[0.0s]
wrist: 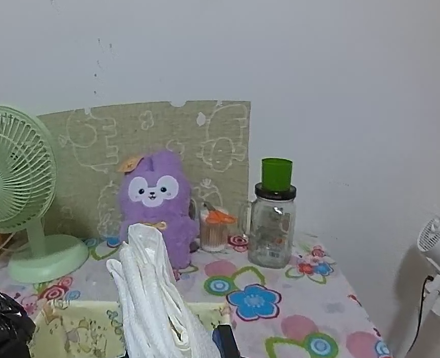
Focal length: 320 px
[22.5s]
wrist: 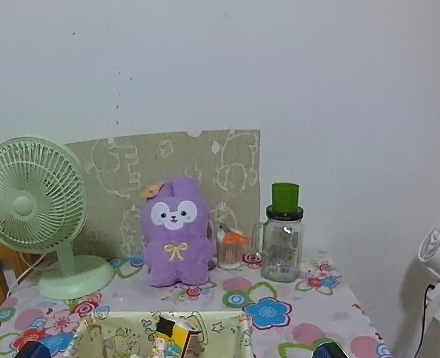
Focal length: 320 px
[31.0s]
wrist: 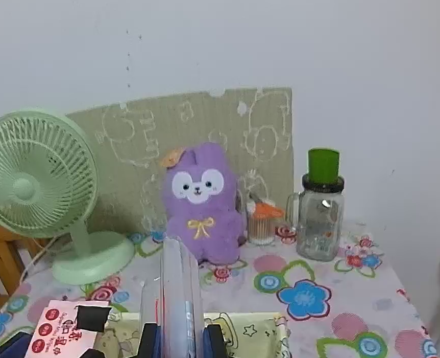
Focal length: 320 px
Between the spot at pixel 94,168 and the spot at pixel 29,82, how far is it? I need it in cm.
32.0 cm

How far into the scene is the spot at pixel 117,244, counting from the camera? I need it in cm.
58.6 cm

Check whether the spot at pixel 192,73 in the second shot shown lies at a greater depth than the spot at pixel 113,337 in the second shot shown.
yes

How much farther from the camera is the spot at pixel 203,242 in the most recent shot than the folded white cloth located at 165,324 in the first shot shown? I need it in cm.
43.1 cm

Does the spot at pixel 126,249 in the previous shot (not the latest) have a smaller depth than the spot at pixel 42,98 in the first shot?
no

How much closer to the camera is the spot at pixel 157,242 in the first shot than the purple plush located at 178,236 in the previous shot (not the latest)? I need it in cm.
46.5 cm

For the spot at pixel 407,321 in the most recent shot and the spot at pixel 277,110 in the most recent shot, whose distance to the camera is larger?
the spot at pixel 277,110 in the most recent shot

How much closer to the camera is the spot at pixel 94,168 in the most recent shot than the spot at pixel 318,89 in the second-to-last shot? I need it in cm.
22.6 cm

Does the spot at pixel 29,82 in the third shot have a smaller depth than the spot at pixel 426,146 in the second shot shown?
yes

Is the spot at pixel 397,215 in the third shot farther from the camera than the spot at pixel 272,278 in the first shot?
yes

